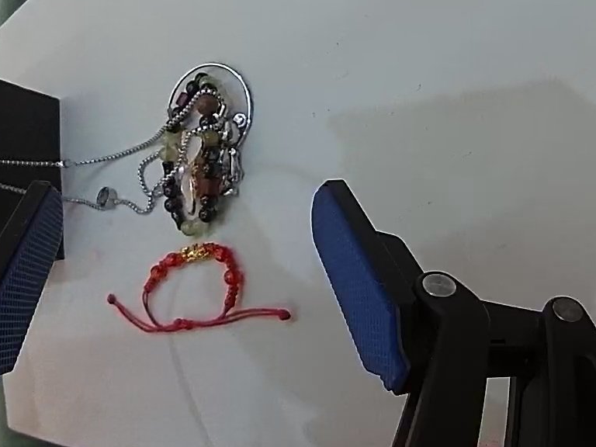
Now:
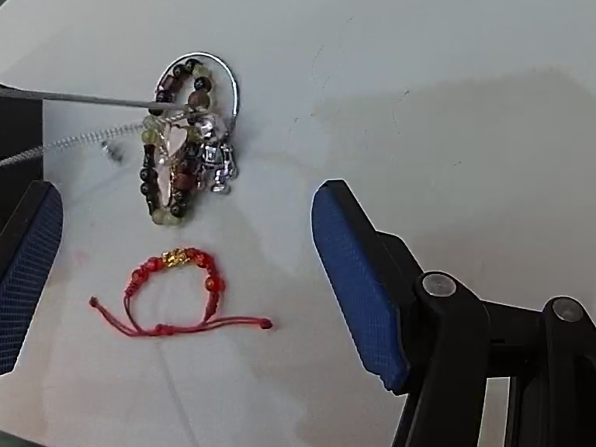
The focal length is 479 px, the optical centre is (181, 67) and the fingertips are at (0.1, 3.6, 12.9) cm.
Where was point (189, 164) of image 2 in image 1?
[210, 169]
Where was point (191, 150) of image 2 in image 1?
[210, 155]
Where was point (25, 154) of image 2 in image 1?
[42, 155]
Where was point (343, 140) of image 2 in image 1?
[353, 149]
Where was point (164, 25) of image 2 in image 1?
[178, 31]
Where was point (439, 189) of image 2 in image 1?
[445, 192]
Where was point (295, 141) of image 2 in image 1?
[307, 149]
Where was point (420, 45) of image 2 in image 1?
[424, 54]
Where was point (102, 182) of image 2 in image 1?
[117, 181]
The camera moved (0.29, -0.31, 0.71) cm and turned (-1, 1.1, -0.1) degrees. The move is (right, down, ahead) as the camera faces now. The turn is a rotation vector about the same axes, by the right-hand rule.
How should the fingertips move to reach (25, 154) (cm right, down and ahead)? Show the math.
Match in image 1: (42, 155)
Lens distortion: small
Corrected for the turn = (42, 155) rotated by (1, -1.1, 0.1) degrees = (32, 147)
Parallax in x = 32 - 25 = 7 px, too small to triangulate
Estimated depth ≈ 29.1 cm
Right of the camera ≈ -9.9 cm
Down from the camera ≈ 5.5 cm
Offset = (right, down, depth) - fingertips = (-9.9, 5.5, 29.1) - (0.1, 3.6, 12.9) = (-10.0, 1.9, 16.2) cm
Is that point where the fingertips would close? no
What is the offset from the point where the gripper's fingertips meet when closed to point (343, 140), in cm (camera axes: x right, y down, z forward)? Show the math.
Match in image 1: (353, 149)
Lens distortion: small
Corrected for the turn = (353, 149) rotated by (1, -1.1, 0.1) degrees = (342, 140)
Parallax in x = 342 - 343 = -1 px, too small to triangulate
Estimated depth ≈ 17.0 cm
Right of the camera ≈ 6.0 cm
Down from the camera ≈ 2.7 cm
Offset = (right, down, depth) - fingertips = (6.0, 2.7, 17.0) - (0.1, 3.6, 12.9) = (5.9, -0.9, 4.1) cm
Is that point where the fingertips would close? no
